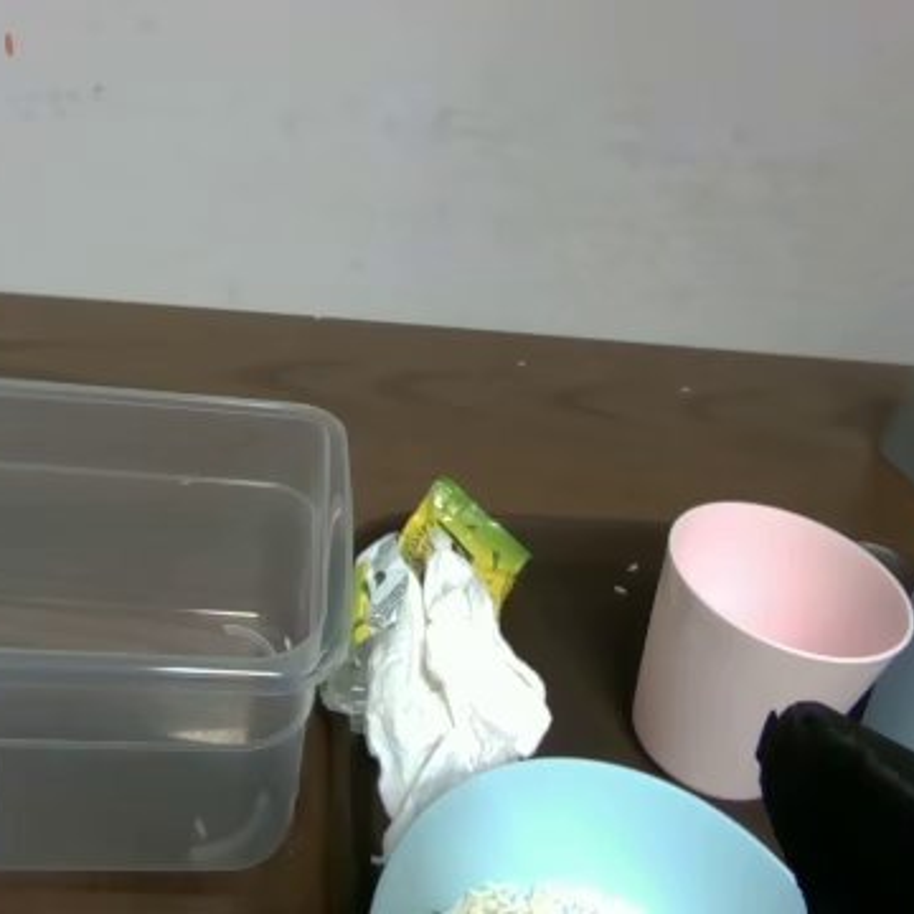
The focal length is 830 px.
Fingertips to the pink cup at <765, 646>: how far?
A. 4.3 cm B. 18.3 cm C. 8.8 cm D. 38.0 cm
B
Fingertips: closer than 12 cm to the paper at <445, 699>?
A. Yes B. No
B
If the gripper moves 6 cm in the direction it points, is it still short of the bowl at <590, 839>, or not?
A. No B. Yes
B
